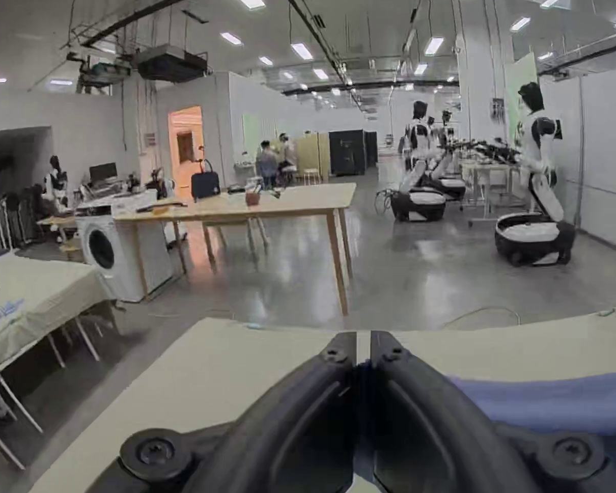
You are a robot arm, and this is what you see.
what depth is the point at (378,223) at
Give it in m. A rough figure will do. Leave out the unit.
3.7
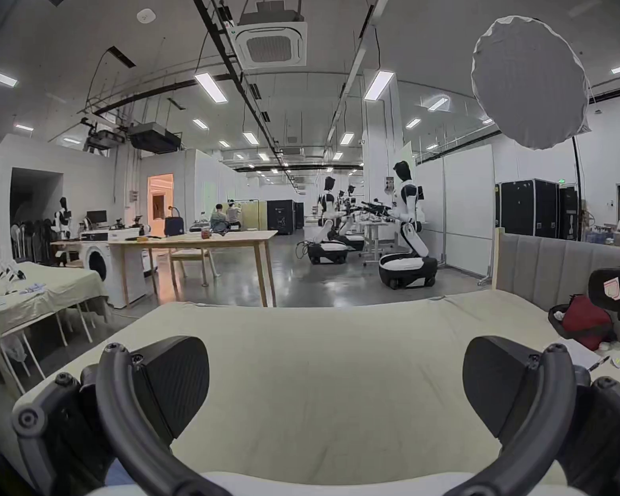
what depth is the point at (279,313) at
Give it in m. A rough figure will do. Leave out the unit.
1.1
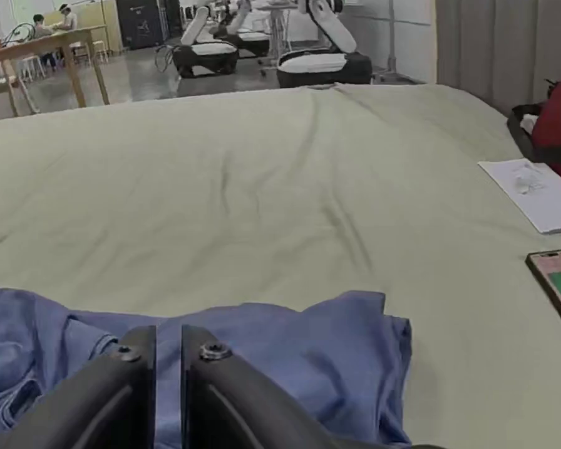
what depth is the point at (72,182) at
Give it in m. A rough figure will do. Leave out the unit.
0.5
